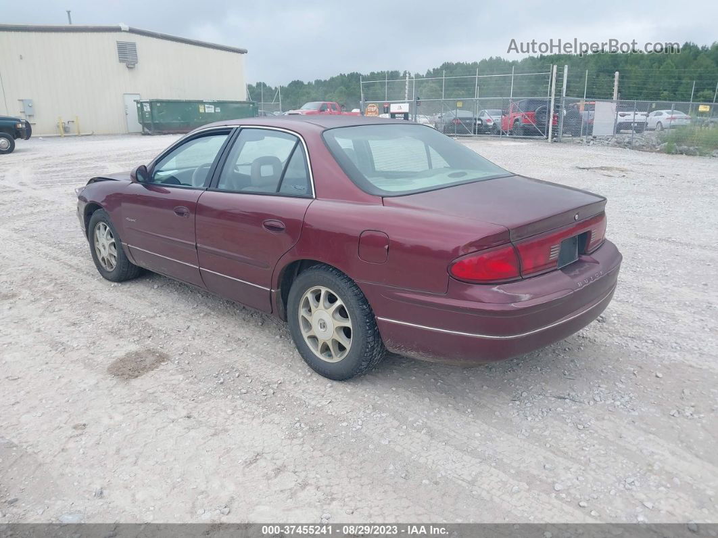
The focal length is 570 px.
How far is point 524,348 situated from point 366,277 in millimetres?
915

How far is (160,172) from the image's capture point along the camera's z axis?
4723 millimetres

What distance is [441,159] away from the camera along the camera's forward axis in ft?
13.2

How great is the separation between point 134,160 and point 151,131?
49.9 feet

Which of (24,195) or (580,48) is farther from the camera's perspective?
(580,48)

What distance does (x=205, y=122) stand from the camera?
103 ft

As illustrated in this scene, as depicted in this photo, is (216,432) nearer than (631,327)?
Yes

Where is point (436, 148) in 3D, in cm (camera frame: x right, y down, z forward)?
(56, -87, 411)

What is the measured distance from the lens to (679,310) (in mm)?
4492

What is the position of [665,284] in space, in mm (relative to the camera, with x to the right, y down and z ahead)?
(2758, 140, 5117)

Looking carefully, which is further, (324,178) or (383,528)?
(324,178)

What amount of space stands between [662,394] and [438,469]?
1507 mm

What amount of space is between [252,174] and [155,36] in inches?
1374

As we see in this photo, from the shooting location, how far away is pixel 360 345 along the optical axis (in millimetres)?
3275

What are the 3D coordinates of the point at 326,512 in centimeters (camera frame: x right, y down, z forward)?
(-14, 105, 245)

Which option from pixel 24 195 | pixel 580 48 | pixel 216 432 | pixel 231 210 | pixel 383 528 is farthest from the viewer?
pixel 580 48

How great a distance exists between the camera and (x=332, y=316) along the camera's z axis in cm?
342

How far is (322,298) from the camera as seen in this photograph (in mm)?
3438

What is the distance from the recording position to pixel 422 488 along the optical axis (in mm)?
2600

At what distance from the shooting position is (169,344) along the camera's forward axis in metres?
4.10

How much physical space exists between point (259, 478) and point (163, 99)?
32511 mm

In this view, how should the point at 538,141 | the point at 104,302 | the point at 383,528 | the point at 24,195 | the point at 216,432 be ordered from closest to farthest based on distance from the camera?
1. the point at 383,528
2. the point at 216,432
3. the point at 104,302
4. the point at 24,195
5. the point at 538,141

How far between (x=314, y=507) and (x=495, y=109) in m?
26.3
